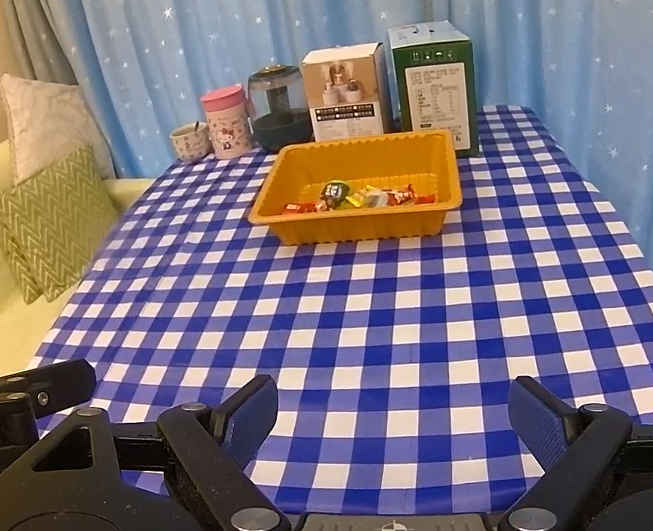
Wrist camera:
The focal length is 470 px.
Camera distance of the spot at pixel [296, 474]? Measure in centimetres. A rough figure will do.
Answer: 37 cm
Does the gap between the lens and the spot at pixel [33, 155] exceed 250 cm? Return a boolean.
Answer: false
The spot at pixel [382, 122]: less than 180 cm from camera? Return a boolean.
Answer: true
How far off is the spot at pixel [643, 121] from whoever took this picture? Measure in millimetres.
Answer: 859 mm
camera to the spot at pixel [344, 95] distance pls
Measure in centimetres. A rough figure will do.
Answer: 82 cm
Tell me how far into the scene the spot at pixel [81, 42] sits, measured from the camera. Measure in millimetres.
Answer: 1350 mm
